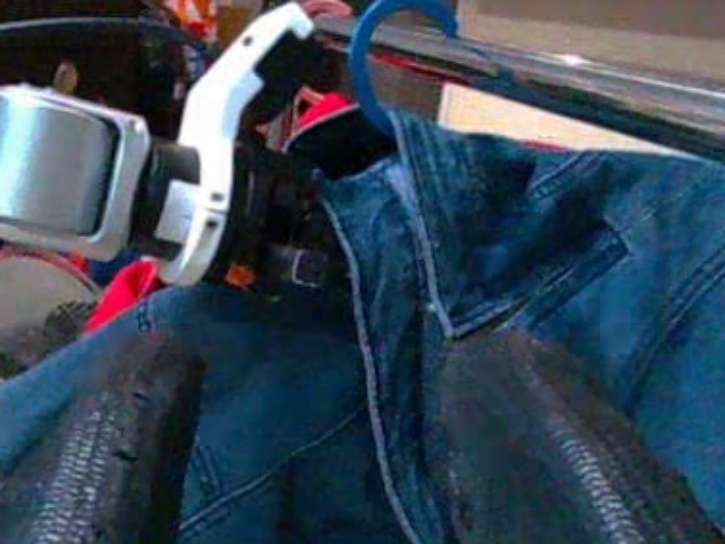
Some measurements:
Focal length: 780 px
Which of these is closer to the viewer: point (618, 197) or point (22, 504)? point (22, 504)
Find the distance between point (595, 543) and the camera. 0.067 m
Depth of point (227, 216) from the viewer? 0.307 m
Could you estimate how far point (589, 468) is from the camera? 0.072 m
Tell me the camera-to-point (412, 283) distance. 0.350 m
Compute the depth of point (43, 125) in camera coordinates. 0.272 m
